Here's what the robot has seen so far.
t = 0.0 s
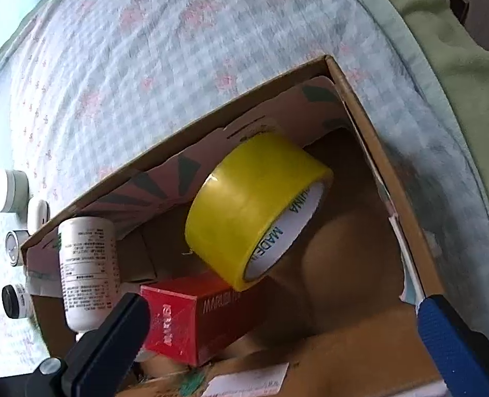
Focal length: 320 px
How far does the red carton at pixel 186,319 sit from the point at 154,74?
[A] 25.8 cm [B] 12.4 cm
[A]
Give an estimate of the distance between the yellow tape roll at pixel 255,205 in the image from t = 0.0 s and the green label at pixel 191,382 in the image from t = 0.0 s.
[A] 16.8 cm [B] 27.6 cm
[A]
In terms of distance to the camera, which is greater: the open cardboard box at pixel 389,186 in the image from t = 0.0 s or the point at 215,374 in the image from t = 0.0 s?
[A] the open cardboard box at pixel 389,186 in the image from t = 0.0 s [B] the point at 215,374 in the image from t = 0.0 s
[B]
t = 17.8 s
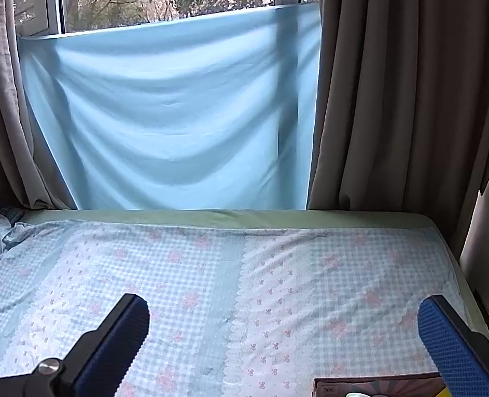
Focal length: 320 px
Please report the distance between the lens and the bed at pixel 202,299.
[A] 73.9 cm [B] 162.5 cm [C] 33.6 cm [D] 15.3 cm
[A]
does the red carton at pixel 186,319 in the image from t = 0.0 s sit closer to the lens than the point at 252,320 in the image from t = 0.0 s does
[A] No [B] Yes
[B]
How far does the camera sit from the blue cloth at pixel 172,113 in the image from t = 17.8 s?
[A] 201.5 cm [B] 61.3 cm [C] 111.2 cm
[C]
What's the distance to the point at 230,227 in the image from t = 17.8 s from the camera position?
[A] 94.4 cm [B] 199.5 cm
[A]
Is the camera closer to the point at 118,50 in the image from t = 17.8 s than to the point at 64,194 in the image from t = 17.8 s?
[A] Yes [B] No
[A]
